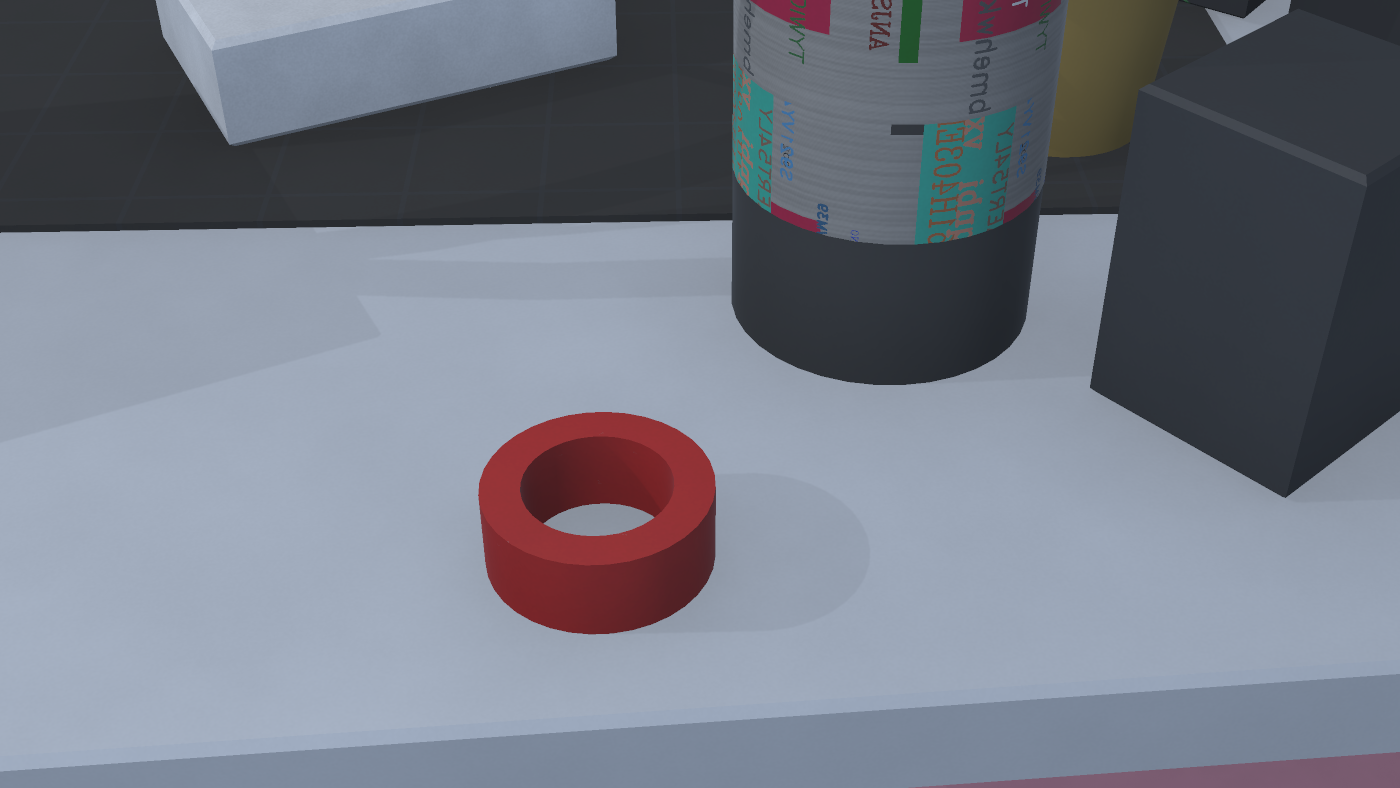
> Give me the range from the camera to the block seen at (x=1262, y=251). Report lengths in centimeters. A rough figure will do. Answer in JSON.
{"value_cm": 36}
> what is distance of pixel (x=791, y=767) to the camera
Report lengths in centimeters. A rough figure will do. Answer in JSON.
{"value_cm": 35}
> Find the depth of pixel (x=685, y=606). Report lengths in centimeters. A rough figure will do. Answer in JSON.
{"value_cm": 36}
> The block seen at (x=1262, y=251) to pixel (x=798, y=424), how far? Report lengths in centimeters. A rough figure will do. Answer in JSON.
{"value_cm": 11}
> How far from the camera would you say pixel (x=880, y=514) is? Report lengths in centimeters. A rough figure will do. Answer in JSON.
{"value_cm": 38}
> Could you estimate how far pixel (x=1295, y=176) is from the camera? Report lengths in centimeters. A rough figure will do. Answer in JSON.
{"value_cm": 35}
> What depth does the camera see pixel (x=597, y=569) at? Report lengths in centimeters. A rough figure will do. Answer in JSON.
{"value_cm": 34}
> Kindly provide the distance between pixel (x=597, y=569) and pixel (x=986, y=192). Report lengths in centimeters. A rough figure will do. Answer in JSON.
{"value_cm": 13}
